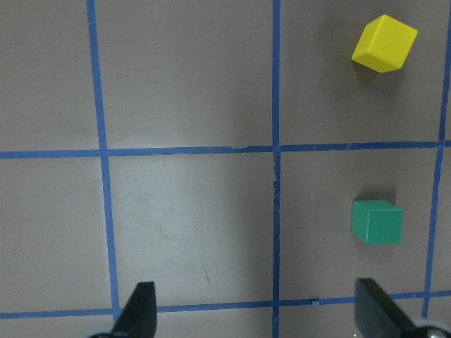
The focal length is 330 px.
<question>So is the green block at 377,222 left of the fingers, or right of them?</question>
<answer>Hmm, right.</answer>
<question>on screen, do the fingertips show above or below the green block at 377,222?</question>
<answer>In the camera image, the fingertips are below the green block at 377,222.</answer>
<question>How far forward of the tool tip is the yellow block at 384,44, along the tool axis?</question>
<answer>Approx. 25.9 centimeters.</answer>
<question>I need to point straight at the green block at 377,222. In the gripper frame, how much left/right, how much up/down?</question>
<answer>Go 18.9 centimeters right and 4.2 centimeters down.</answer>
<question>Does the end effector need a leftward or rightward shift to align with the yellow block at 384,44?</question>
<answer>Right, as far as I can tell.</answer>
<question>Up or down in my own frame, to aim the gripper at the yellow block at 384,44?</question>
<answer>Move the gripper up.</answer>
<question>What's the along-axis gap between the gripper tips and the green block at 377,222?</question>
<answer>Close to 27.4 centimeters.</answer>
